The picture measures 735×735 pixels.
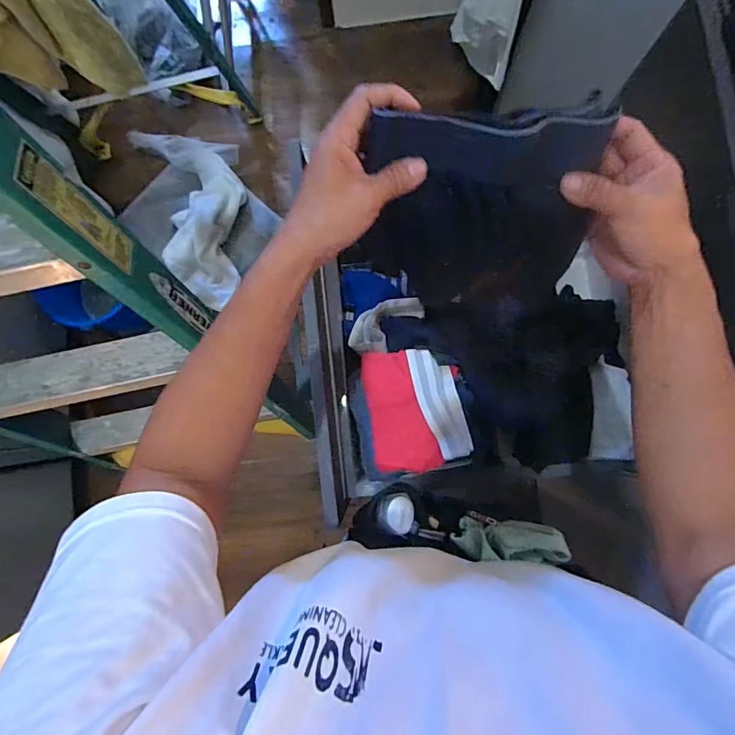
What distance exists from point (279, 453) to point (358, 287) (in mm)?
519

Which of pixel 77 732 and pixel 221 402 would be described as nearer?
pixel 77 732

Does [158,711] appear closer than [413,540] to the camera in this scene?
Yes

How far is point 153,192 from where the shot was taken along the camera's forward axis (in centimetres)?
140.4

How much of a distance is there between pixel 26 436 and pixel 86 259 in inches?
30.06

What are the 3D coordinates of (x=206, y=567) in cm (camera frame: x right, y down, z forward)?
(-10.1, 12.5, 27.4)

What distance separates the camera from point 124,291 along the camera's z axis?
516 mm

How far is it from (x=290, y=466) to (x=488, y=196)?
2.526 feet

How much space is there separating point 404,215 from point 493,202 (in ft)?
0.477

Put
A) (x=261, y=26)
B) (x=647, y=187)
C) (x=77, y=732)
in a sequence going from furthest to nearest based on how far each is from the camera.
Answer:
(x=261, y=26) > (x=647, y=187) > (x=77, y=732)

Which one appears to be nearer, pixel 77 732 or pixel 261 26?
pixel 77 732

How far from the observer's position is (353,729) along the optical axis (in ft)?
0.668

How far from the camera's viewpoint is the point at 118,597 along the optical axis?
0.225 m

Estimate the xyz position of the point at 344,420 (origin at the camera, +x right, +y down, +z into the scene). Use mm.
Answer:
(-37, 83, 691)

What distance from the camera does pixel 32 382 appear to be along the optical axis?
762 millimetres

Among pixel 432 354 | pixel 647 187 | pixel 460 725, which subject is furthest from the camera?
pixel 432 354

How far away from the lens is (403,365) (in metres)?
0.665

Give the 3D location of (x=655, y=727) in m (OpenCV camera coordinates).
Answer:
(0.134, 0.168, 0.204)

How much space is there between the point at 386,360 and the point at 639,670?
484 millimetres

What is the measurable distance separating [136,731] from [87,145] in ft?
5.181

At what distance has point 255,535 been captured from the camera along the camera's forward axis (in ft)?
3.554

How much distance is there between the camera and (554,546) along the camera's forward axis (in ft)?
1.558

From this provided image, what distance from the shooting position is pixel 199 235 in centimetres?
125.6
